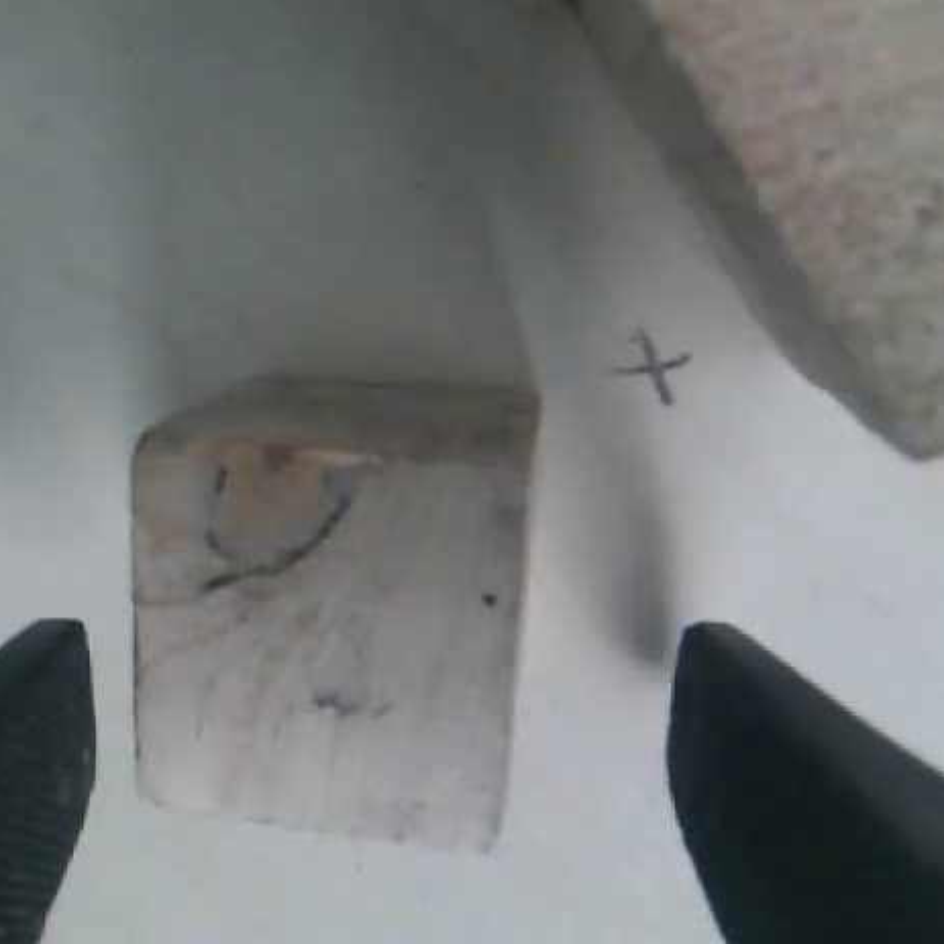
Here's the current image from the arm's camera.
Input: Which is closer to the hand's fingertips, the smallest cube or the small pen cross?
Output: smallest cube
